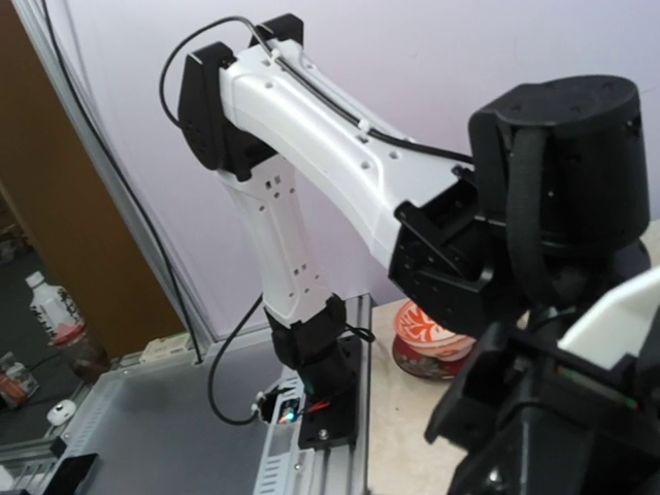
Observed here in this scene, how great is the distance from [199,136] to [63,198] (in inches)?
50.27

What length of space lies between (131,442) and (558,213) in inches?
27.93

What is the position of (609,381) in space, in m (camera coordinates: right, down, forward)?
(0.090, 0.042, 0.151)

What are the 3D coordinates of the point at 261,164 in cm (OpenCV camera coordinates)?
(-5.4, -7.1, 44.1)

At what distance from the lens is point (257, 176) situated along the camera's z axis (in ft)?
1.46

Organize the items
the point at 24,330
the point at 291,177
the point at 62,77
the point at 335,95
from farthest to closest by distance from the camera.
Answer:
the point at 24,330 → the point at 62,77 → the point at 291,177 → the point at 335,95

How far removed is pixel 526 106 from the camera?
19.8cm

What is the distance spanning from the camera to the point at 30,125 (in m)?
1.38

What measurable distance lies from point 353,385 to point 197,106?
1.314 feet

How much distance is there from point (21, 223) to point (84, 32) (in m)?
1.08

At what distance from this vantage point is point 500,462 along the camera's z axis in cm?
14.4

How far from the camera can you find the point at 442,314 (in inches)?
10.77

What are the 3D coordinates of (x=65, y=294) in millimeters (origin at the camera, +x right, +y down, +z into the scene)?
(-485, 87, 922)

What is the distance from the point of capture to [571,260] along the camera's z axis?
0.672ft

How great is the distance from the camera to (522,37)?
25.63 inches

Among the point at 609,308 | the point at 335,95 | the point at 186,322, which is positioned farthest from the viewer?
the point at 186,322

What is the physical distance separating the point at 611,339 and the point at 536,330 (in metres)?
0.05

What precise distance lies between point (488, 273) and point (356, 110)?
0.451ft

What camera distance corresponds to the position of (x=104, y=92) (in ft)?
2.39

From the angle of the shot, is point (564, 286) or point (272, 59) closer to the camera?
point (564, 286)

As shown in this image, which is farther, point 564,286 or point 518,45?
point 518,45

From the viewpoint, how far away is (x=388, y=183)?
11.35 inches

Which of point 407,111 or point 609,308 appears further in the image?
point 407,111
